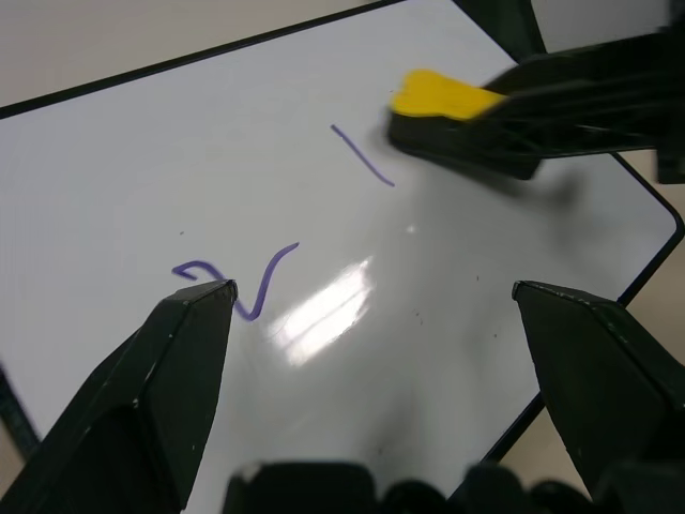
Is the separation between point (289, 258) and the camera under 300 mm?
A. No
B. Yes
B
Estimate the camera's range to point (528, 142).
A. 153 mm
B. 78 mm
A
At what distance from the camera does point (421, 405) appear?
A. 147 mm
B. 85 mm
A
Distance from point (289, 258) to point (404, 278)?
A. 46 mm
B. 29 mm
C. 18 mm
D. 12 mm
A
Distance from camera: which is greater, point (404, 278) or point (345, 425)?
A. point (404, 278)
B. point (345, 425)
A
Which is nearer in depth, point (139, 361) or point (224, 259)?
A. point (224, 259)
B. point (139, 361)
B
